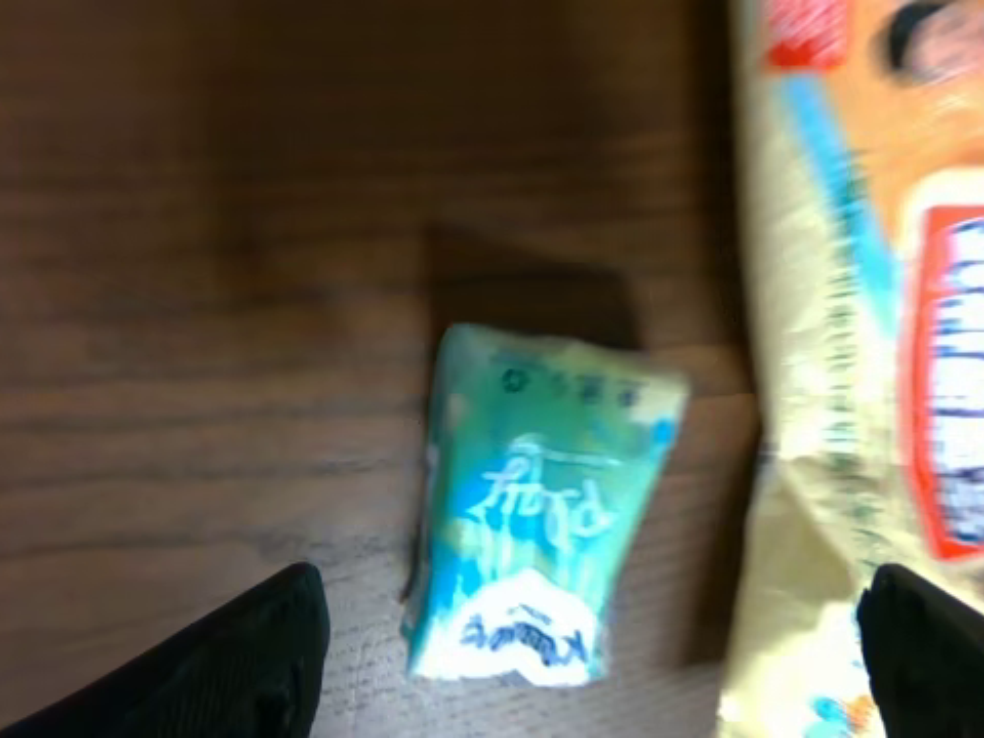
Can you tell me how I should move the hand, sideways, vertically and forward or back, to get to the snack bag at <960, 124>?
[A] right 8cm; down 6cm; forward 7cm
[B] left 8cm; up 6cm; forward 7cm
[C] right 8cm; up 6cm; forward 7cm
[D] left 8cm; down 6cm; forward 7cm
C
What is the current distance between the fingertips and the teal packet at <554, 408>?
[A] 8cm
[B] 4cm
B
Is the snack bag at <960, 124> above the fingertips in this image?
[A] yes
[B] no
A
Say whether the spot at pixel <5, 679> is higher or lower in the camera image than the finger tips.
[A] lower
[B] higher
A
